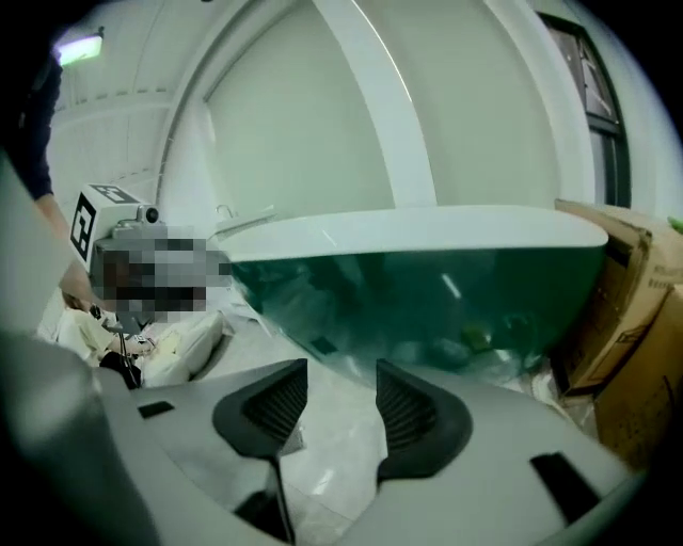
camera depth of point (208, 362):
89.1 centimetres
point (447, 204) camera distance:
72.7 centimetres
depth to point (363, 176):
85.7 centimetres
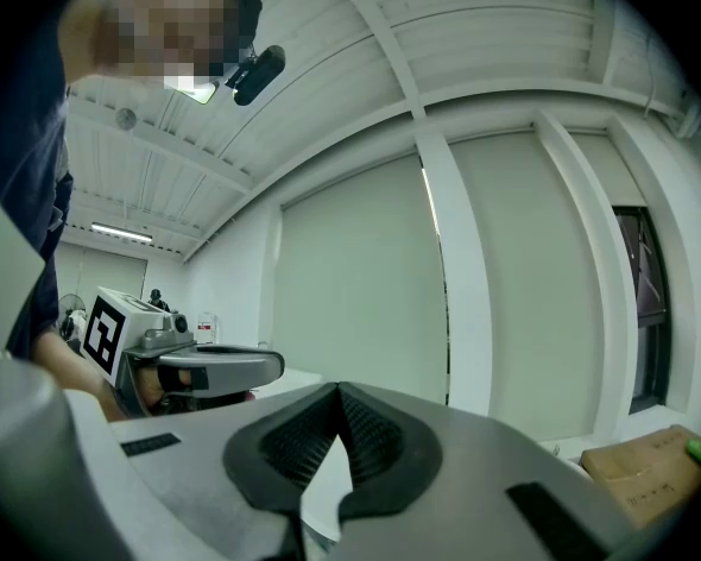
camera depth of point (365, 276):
124.1 centimetres
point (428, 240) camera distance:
107.8 centimetres
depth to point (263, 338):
150.5 centimetres
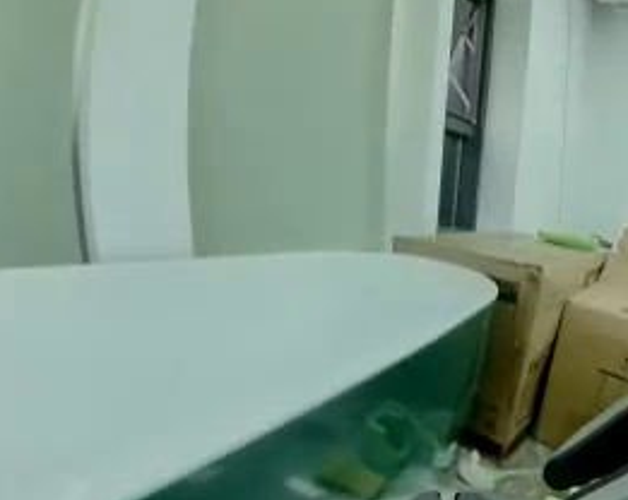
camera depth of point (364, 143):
131.5 centimetres
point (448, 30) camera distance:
120.2 centimetres
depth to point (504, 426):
73.1 centimetres
